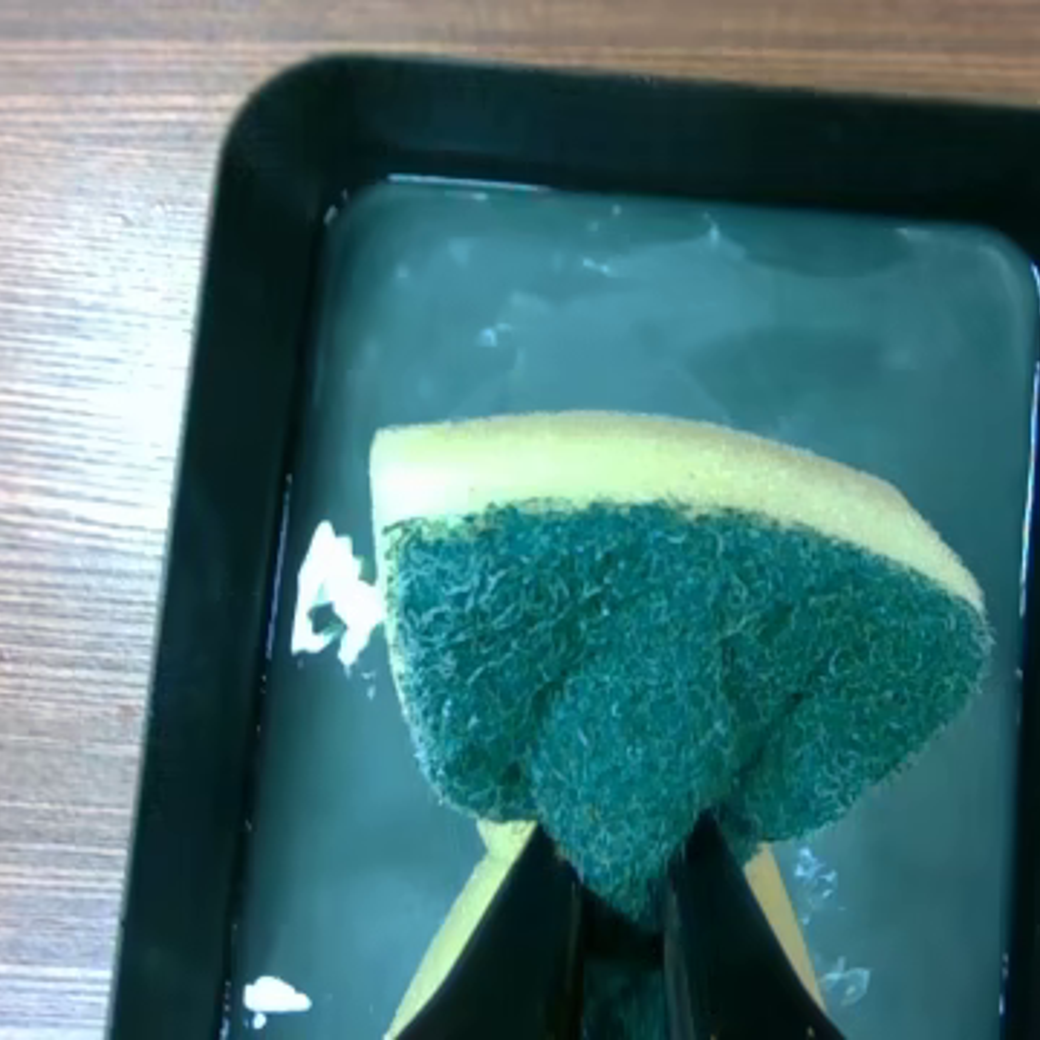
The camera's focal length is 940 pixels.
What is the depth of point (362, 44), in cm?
23.1
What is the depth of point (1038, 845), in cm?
20.0
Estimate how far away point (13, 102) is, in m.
0.231
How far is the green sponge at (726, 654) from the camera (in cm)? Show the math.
Actual size: about 4.8 cm
Edges: (399, 689), (985, 628)
Apparent size = sqrt((985 - 399)^2 + (689 - 628)^2) = 589 px
Distance from the camera = focal length * actual size / apparent size = 940 * 4.8 / 589 = 7.7 cm
